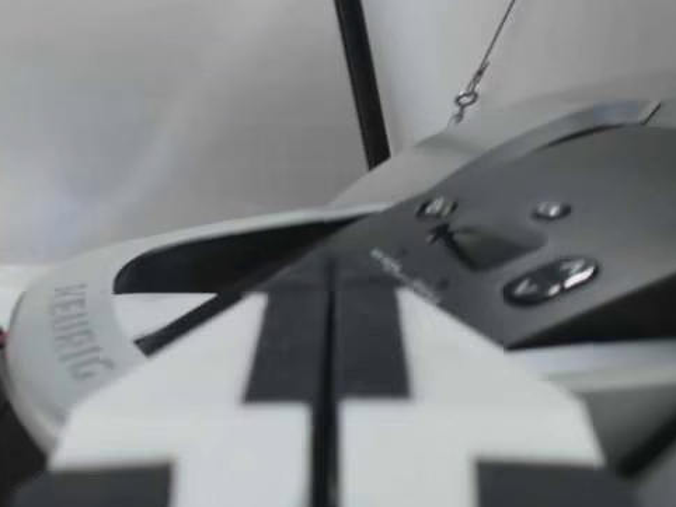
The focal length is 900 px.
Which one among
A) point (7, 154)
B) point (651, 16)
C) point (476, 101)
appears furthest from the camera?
point (7, 154)

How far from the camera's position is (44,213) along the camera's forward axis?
92.3 centimetres

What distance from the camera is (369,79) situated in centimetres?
76.4

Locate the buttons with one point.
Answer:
(540, 283)

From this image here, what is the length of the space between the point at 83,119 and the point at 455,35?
0.380m

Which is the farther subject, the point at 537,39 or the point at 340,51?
the point at 340,51

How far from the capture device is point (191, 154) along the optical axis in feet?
2.813

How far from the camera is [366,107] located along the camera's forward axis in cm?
77.3

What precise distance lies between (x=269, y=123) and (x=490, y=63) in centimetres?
24.5

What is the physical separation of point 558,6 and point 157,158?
43.2 cm

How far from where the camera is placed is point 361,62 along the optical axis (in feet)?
2.480

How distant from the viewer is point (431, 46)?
703mm

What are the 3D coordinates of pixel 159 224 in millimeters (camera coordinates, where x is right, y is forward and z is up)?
(-181, 903, 29)

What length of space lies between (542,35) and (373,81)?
0.648 ft

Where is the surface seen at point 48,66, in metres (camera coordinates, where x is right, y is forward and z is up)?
(-0.269, 0.832, 0.174)

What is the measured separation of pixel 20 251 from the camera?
37.63 inches

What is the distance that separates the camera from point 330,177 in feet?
2.777

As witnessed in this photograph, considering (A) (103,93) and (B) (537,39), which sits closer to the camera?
(B) (537,39)
